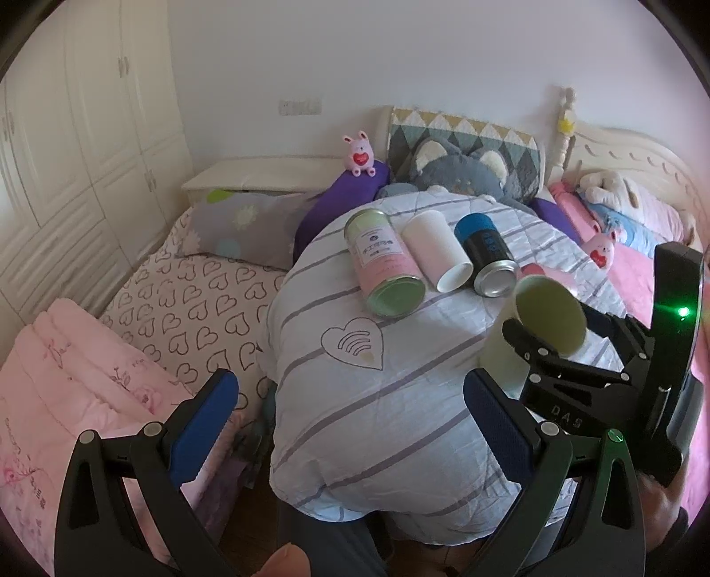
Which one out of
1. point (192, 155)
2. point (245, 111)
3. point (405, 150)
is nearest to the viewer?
point (405, 150)

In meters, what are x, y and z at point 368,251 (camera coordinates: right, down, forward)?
(0.021, -0.043, 0.290)

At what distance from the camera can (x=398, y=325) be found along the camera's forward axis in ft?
0.95

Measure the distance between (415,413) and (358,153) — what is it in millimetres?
891

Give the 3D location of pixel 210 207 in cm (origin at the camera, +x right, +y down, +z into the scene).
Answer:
(-62.2, -37.9, 107.4)

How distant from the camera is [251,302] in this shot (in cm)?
88.9

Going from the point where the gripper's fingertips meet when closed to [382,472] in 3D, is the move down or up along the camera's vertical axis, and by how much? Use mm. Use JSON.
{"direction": "down", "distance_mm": 114}

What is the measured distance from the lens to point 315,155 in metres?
1.35

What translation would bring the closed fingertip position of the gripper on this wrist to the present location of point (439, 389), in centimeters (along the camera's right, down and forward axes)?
(8.4, 5.5, 10.4)

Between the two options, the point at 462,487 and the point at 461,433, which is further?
the point at 461,433

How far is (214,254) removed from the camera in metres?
1.06

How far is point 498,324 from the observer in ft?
0.67

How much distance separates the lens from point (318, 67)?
38.71 inches

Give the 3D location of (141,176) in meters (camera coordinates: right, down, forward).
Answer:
(-1.276, -0.713, 1.209)

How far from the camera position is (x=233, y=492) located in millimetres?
523

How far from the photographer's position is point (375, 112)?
1.10 metres

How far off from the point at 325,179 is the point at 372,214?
920mm

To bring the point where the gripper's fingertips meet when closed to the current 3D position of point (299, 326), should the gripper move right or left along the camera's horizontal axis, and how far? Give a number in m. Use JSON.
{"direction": "left", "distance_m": 0.053}

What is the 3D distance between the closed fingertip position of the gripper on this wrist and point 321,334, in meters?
0.15

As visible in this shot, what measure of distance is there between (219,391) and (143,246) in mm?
1861

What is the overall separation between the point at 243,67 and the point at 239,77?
0.06 metres

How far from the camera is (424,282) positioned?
0.889ft

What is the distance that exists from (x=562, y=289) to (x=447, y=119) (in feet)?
3.48

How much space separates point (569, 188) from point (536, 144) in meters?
0.30

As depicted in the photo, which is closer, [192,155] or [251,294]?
[251,294]

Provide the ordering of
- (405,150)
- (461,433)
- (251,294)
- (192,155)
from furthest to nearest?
(192,155) > (405,150) > (251,294) > (461,433)

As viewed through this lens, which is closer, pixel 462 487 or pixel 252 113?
pixel 462 487
